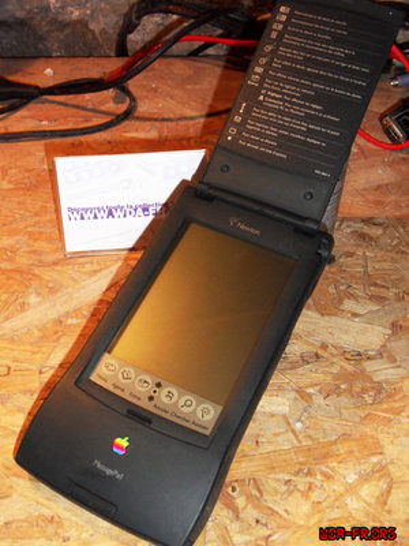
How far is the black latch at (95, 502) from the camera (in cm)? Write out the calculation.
Endpoints: (70, 489), (114, 514)
Physical size ≈ 2.6 cm
Size in pixels = sqrt((114 - 70)^2 + (514 - 489)^2) = 51 px
Focal length ≈ 660 px
Depth = focal length * physical size / size in pixels = 660 * 2.6 / 51 = 33.6 cm
